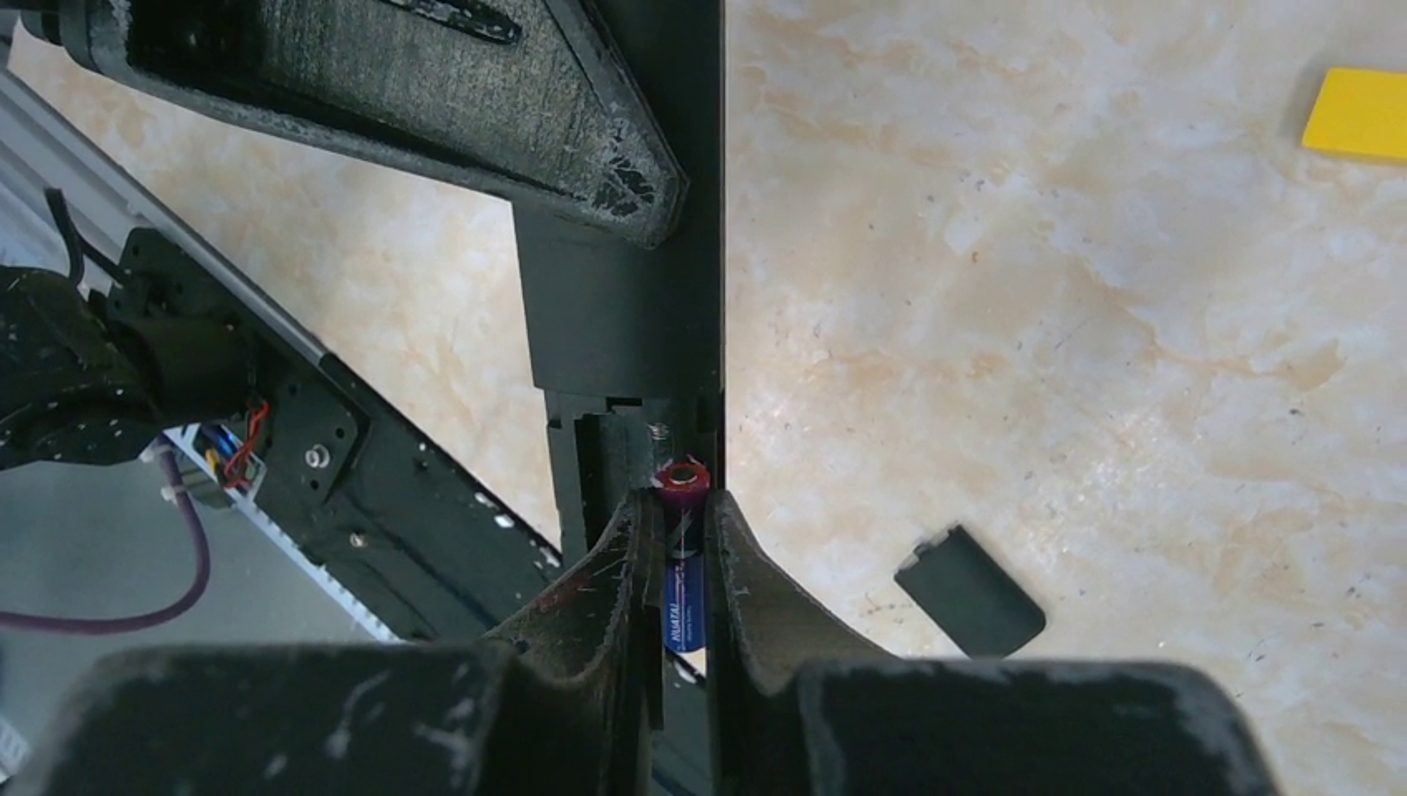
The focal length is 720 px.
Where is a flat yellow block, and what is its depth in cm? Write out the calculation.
Position in the image: (1361, 113)
Edges: (1353, 157), (1361, 68)
Apparent size = sqrt((1361 - 1353)^2 + (157 - 68)^2) = 89 px
Physical size: about 2.8 cm
Distance from the camera = focal length * physical size / apparent size = 720 * 2.8 / 89 = 22.7 cm
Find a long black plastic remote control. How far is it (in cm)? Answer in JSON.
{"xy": [614, 315], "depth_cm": 13.2}
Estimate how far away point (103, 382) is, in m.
0.322
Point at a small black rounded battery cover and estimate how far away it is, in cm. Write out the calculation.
Position in the image: (971, 589)
Edges: (920, 544), (1018, 647)
Apparent size = sqrt((1018 - 920)^2 + (647 - 544)^2) = 142 px
Physical size: about 6.0 cm
Distance from the camera = focal length * physical size / apparent size = 720 * 6.0 / 142 = 30.4 cm
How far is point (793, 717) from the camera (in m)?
0.033
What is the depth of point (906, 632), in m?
0.330
